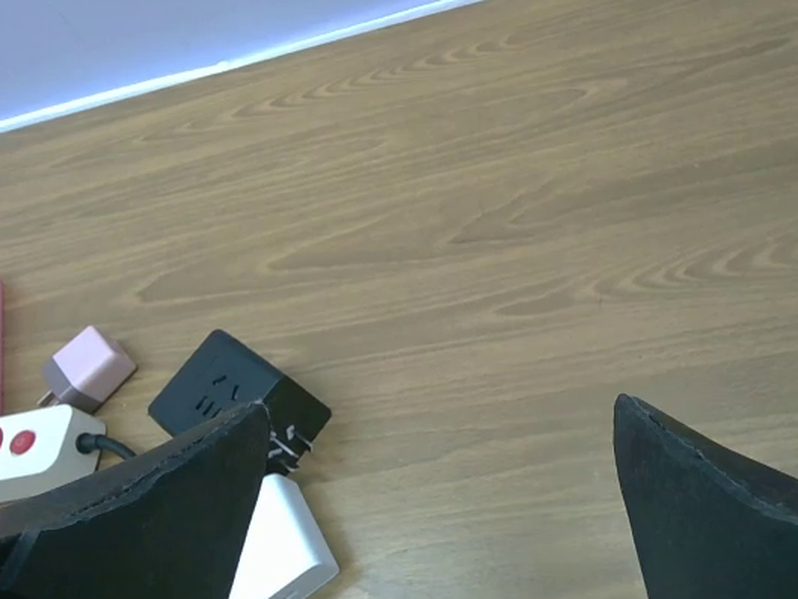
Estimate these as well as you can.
**If someone crossed the white power strip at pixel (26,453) over to the gripper's opposite side, would it move left or right as seen by the camera?**
Right.

**With y measured downward from the top of the image, whose center has the lower y number, the white power strip or the white charger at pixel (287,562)?**
The white power strip.

**Suppose the camera were aimed squarely at the white power strip. Which way, left or right, should it pan to center the white charger?**
Right.

